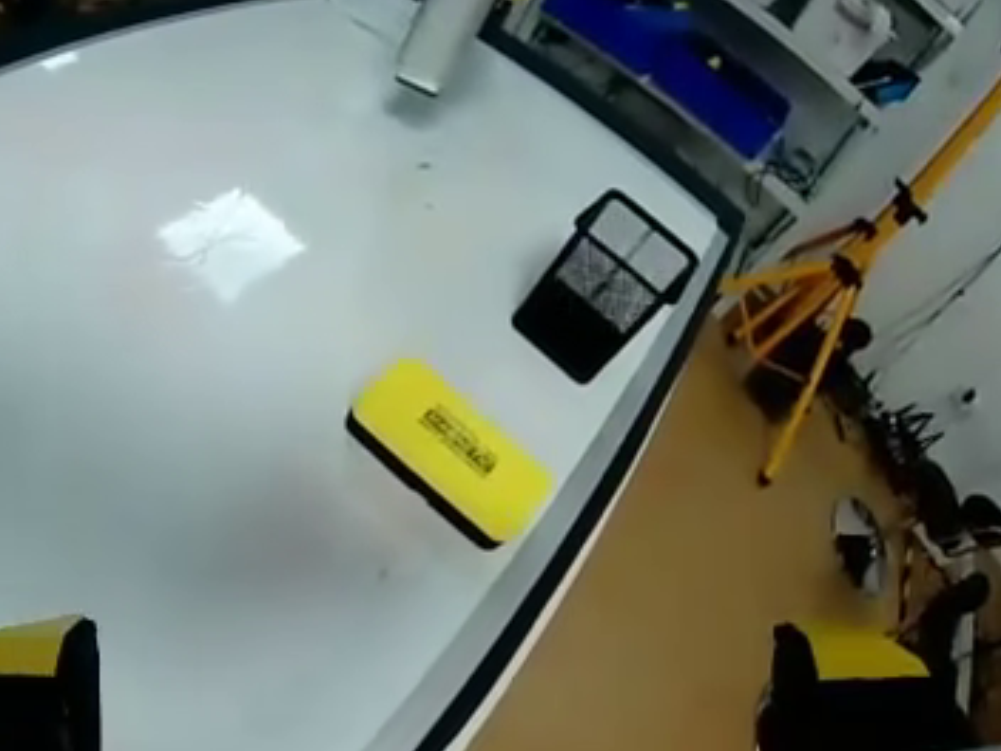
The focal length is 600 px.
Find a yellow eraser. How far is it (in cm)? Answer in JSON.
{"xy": [425, 430], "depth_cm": 30.8}
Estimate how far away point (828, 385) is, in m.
2.092
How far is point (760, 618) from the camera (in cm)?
134.0
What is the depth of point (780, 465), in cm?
171.9
